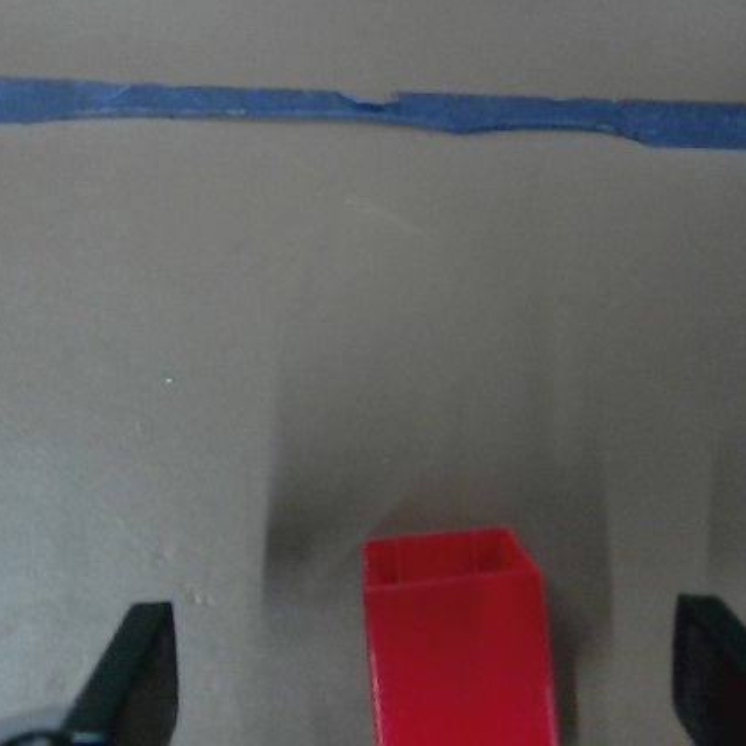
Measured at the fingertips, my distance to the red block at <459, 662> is 0.021 m.
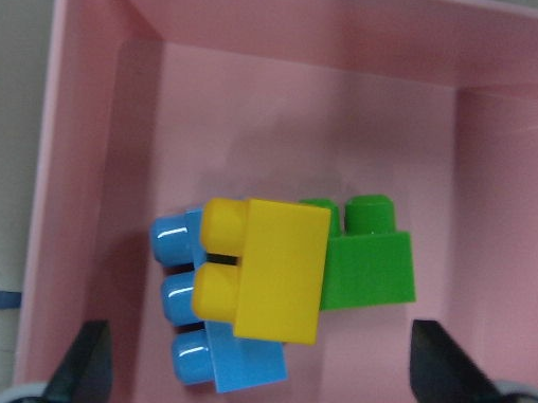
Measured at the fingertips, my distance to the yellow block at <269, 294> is 0.071 m.
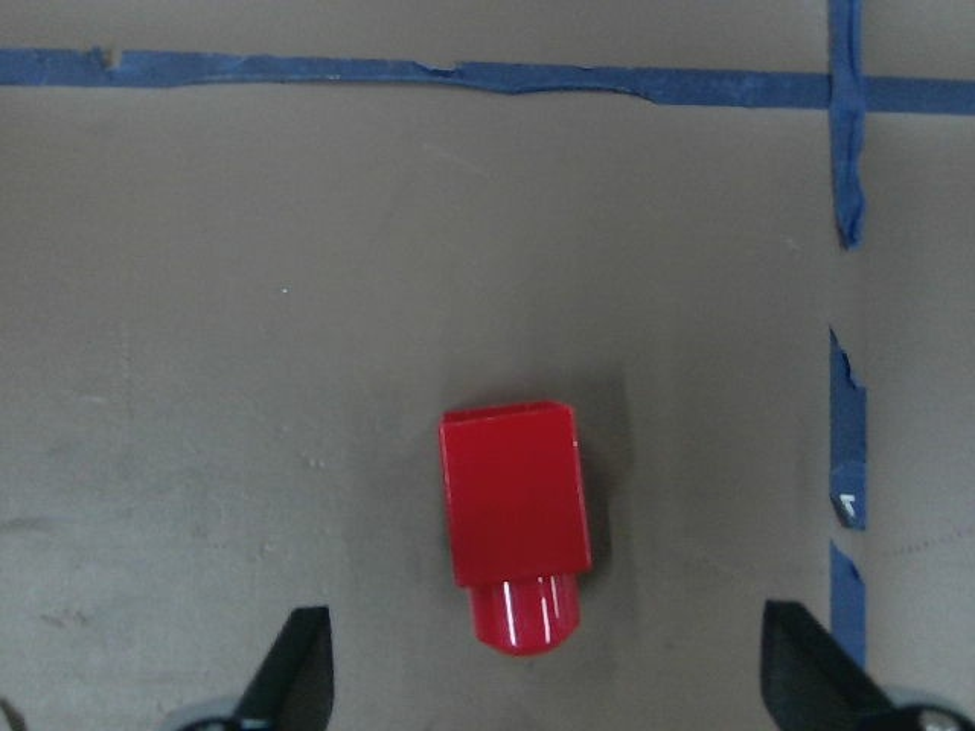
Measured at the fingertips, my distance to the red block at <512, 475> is 0.034 m.
